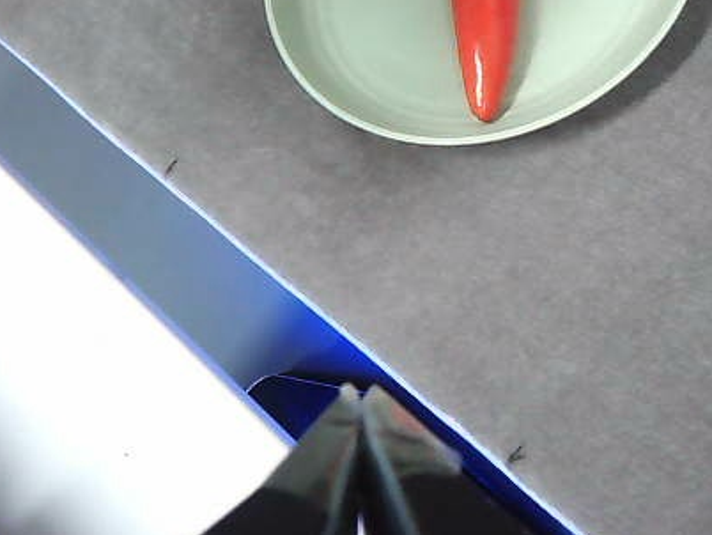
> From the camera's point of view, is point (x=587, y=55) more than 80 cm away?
no
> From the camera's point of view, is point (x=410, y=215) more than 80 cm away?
no
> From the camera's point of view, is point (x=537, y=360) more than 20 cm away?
yes
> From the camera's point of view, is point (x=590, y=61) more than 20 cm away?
yes
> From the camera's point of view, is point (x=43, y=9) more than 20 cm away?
yes
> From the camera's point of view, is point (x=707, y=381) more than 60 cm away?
no
